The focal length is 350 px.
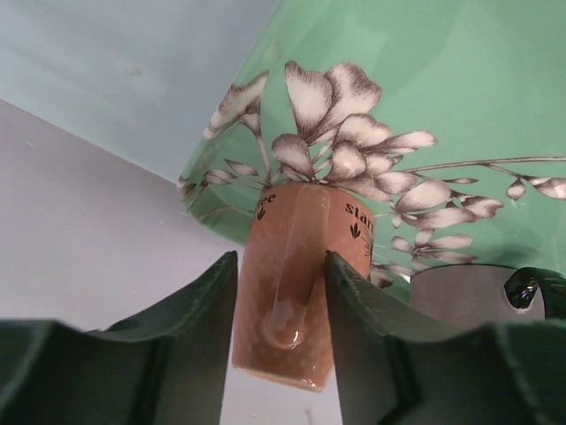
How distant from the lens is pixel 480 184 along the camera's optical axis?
0.144 m

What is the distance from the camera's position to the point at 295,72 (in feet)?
0.383

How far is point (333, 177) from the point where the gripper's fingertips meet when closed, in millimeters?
45

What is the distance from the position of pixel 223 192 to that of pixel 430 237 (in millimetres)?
119

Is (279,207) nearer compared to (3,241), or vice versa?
(279,207)

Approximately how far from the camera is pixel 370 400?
0.071 metres

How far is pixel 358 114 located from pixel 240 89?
0.044 metres

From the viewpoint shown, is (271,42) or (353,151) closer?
(271,42)

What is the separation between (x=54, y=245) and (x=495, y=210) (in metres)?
0.260

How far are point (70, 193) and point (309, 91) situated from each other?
7.76 inches

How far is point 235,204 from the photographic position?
0.207 metres

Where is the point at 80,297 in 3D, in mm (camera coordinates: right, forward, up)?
(-136, 227, -54)

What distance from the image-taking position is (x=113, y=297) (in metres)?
0.237

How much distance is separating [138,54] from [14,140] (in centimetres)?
14.1

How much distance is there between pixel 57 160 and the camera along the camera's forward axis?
0.723 feet

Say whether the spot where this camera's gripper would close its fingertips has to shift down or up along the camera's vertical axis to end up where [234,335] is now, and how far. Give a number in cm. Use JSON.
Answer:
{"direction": "down", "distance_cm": 3.6}

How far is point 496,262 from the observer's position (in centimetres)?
19.7

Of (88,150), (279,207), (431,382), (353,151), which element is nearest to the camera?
(431,382)

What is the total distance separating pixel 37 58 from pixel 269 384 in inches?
10.25

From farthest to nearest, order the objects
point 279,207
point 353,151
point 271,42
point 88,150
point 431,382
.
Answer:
1. point 88,150
2. point 279,207
3. point 353,151
4. point 271,42
5. point 431,382

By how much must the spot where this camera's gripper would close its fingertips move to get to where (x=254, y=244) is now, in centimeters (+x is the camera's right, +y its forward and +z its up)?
(-1.4, 2.0, 0.3)

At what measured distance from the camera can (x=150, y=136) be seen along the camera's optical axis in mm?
174

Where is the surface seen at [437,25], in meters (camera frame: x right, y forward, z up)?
(0.041, 0.093, 0.052)

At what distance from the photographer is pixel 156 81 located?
14.0 cm

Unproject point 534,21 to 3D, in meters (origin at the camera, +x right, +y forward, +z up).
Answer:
(0.063, 0.087, 0.049)

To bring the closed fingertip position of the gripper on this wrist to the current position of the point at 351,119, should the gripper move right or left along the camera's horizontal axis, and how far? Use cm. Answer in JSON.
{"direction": "right", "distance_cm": 2.6}

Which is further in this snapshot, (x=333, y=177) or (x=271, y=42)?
(x=333, y=177)
